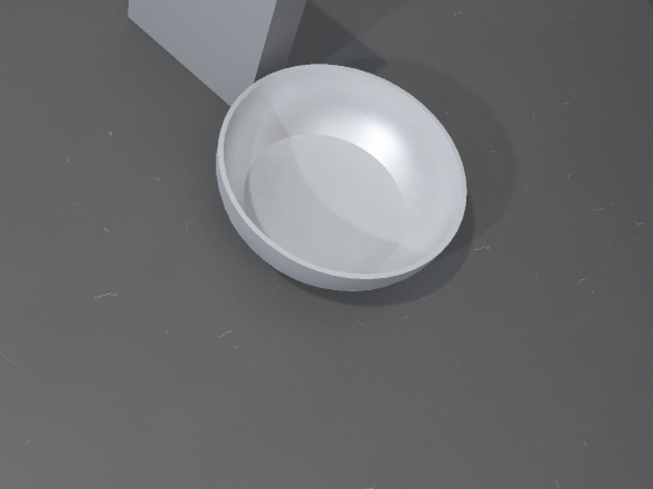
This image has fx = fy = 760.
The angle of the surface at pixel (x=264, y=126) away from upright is 38°.
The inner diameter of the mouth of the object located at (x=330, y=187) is 13.2 cm.
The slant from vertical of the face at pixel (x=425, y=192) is 35°.
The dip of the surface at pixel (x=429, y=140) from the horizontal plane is 81°.
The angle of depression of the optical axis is 58°.
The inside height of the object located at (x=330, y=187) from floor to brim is 4.1 cm.
